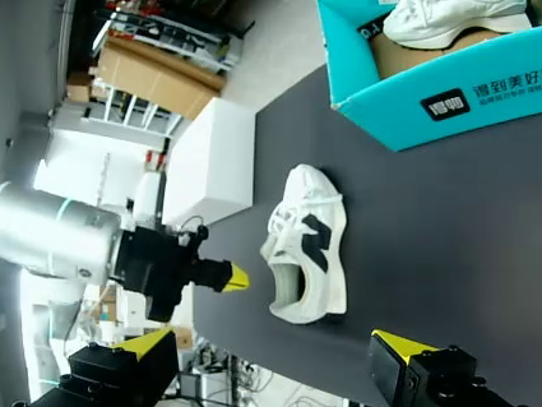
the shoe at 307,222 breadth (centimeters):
12.7
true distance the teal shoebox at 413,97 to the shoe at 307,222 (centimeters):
25.1
